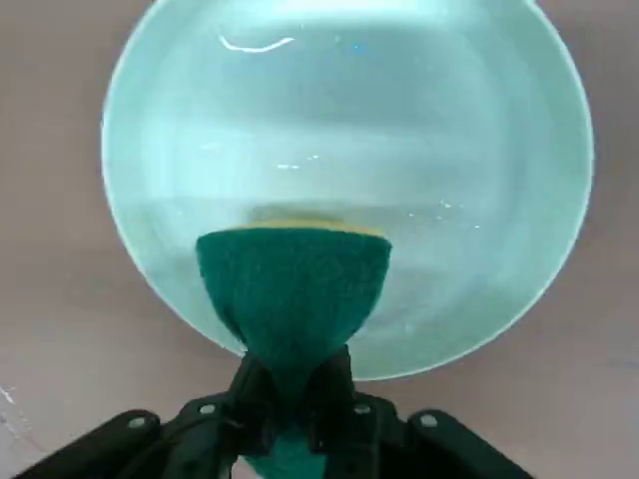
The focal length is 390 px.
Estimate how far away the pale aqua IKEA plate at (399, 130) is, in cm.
14.7
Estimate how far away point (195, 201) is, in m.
0.173
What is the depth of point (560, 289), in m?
0.180
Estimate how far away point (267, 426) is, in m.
0.108
